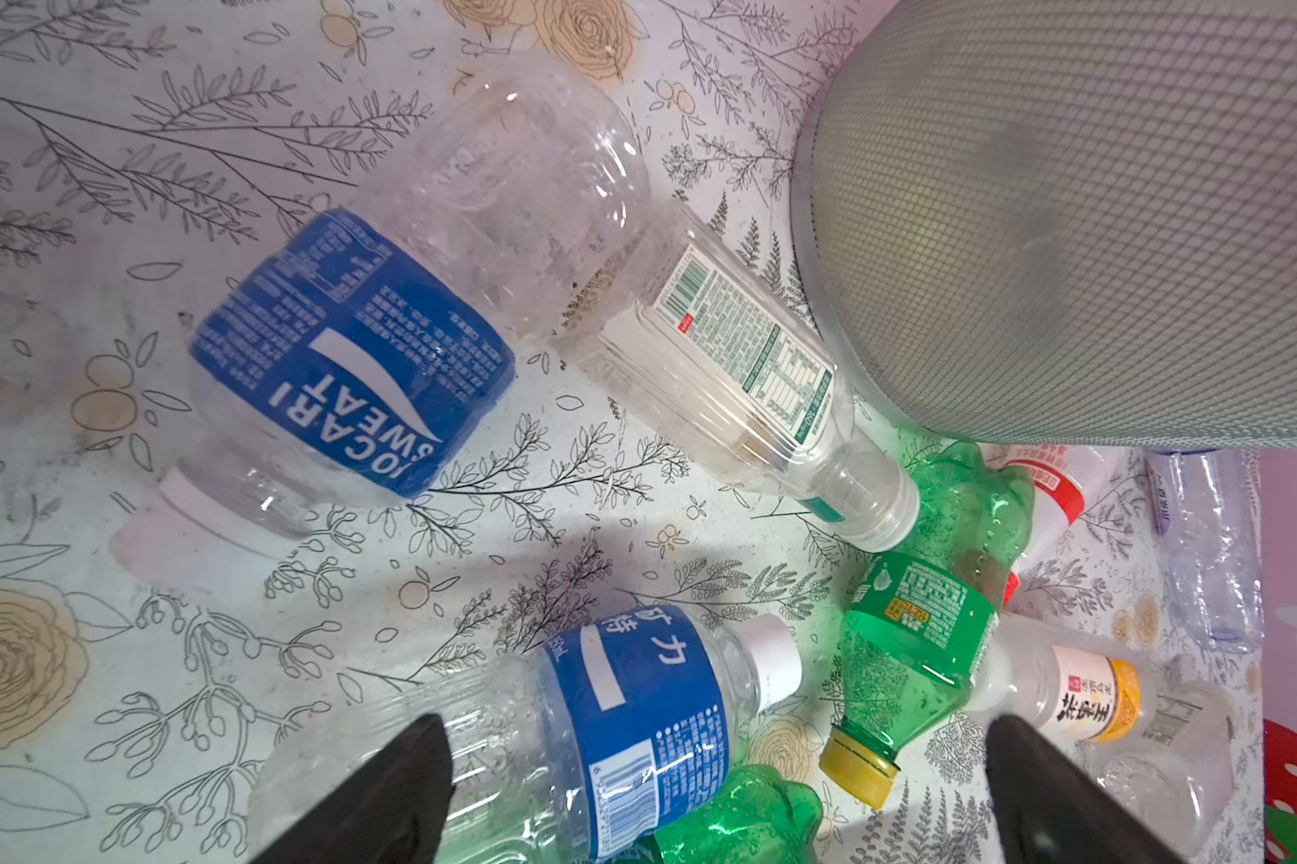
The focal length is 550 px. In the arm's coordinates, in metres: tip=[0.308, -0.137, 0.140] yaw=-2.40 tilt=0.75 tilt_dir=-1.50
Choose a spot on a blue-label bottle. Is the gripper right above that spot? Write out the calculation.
Blue-label bottle: pixel (631, 724)
Spot straight below the gripper: (565, 627)
Offset right in the picture ~ 0.013 m
Offset up in the picture ~ -0.023 m
Picture right, in the arm's axes = (cos(yaw), sin(yaw)) = (cos(-2.40), sin(-2.40)) = (-0.737, -0.675)
Picture up, in the arm's axes = (-sin(yaw), cos(yaw)) = (0.675, -0.737)
Move = offset right * picture right + offset up * picture up = 0.013 * (-0.737, -0.675) + (-0.023) * (0.675, -0.737) = (-0.025, 0.008) m
Goal = tip + move = (0.308, -0.137) + (-0.025, 0.008) = (0.283, -0.129) m
Length of the move = sqrt((-0.025)**2 + 0.008**2) = 0.026 m
Lined up (within 0.02 m)? 0.026 >= 0.02, so no
